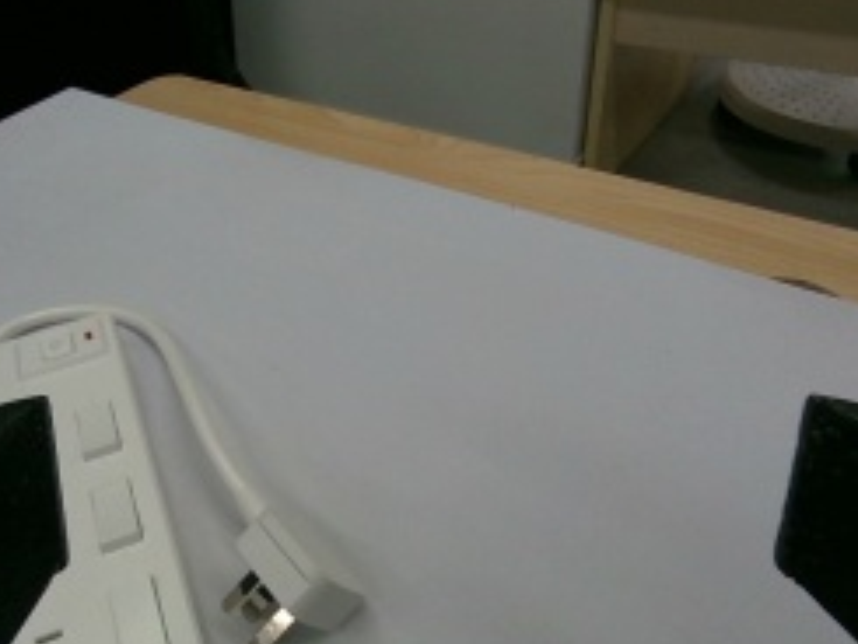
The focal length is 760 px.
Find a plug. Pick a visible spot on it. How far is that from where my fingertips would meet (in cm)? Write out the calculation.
Where the fingertips would meet: pixel (408, 429), depth ≈ 11.2 cm
Plug: pixel (295, 589), depth ≈ 21.9 cm
Ahead = object depth - fingertip depth = 21.9 - 11.2 = 10.7 cm
Right of the fingertips ≈ -2.4 cm
Down from the fingertips ≈ 5.4 cm
Distance = √(ahead² + right² + down²) = √(10.7² + (-2.4)² + 5.4²) = 12.2 cm
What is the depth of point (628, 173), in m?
1.63
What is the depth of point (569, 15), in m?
1.36
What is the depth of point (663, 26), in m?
1.30
